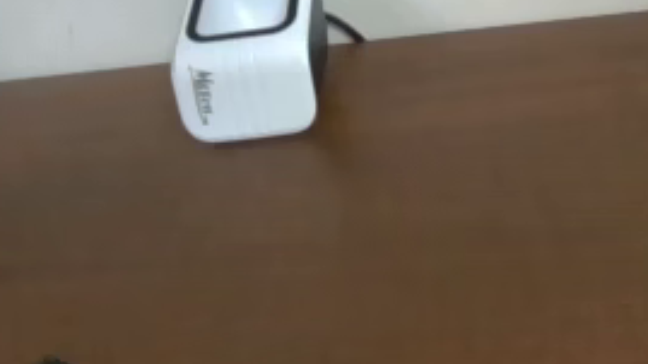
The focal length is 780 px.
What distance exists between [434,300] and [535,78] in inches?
8.81

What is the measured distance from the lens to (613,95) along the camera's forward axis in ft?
1.579

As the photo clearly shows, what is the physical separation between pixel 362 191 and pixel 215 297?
4.04 inches

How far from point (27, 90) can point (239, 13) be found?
24.0cm

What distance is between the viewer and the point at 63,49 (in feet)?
2.268

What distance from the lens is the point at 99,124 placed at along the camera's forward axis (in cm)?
60.0

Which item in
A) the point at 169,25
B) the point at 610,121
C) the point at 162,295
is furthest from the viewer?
the point at 169,25

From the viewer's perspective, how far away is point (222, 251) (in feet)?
1.418

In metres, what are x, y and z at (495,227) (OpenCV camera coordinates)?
(0.088, 0.024, 0.397)

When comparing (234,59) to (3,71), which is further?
(3,71)

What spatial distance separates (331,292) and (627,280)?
0.140 m

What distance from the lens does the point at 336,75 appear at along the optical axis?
1.935ft

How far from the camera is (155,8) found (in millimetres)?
656

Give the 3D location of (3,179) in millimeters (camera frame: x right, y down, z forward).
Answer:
(-206, -3, 556)

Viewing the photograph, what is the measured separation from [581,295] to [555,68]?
234 mm

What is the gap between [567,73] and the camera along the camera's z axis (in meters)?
0.519

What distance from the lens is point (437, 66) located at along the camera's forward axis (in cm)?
57.2

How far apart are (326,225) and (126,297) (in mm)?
105

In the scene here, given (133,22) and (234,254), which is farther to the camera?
(133,22)

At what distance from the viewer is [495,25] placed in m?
0.613

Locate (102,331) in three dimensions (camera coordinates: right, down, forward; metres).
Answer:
(-0.102, 0.070, 0.401)

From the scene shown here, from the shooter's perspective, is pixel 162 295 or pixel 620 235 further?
pixel 162 295

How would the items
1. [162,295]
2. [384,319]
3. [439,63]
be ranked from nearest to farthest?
[384,319] → [162,295] → [439,63]
